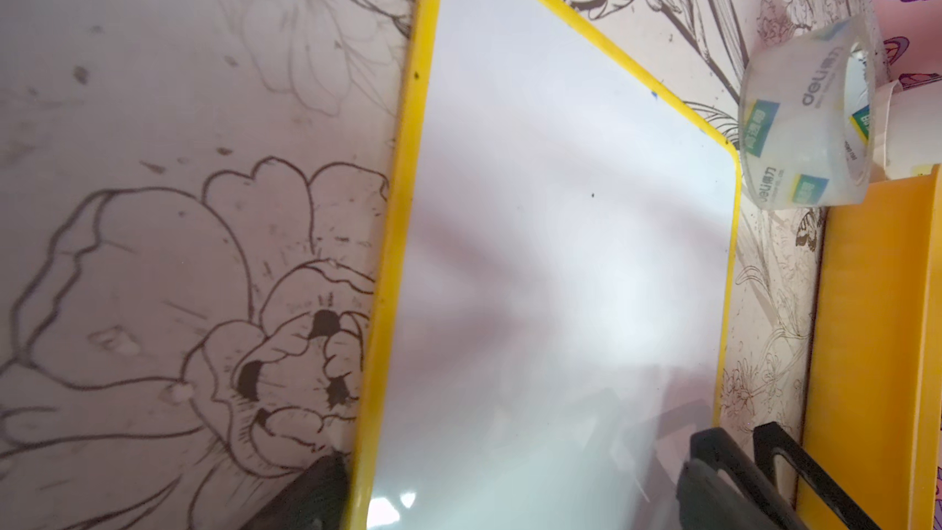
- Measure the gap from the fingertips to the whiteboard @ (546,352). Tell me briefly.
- approx 0.050 m
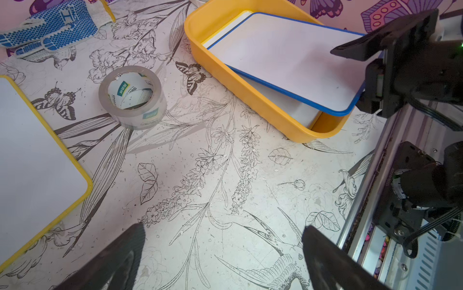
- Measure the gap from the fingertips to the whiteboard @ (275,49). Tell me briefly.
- approx 0.342 m
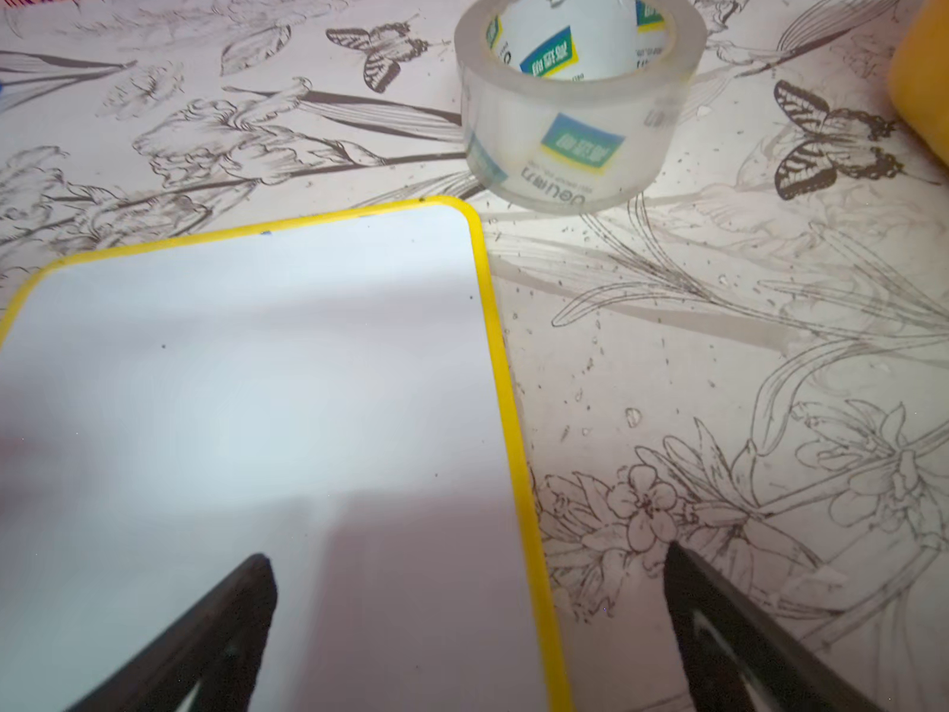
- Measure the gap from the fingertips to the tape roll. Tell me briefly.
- approx 0.151 m
